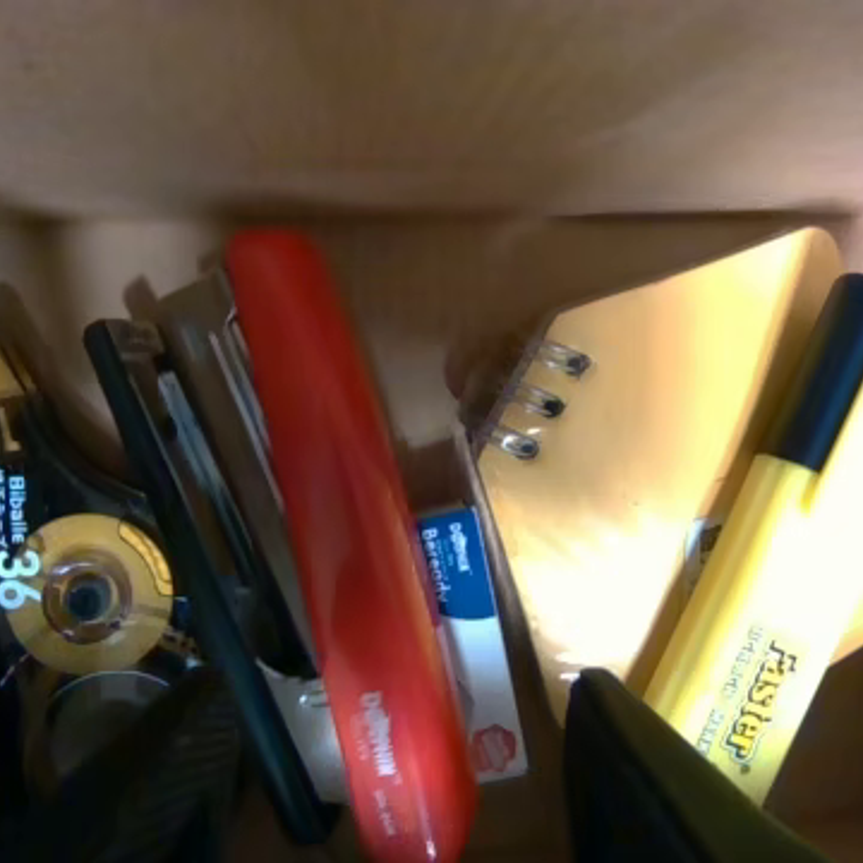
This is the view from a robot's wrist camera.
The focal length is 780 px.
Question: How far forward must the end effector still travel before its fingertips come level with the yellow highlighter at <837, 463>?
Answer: 3.8 centimeters

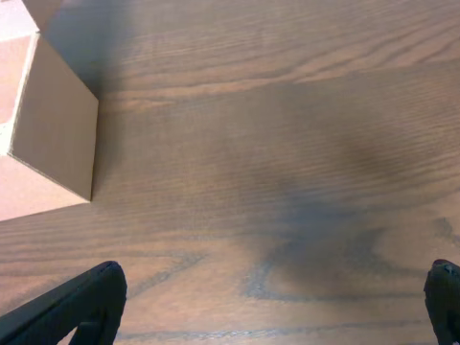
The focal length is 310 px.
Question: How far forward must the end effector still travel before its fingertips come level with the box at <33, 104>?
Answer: 18.2 centimeters

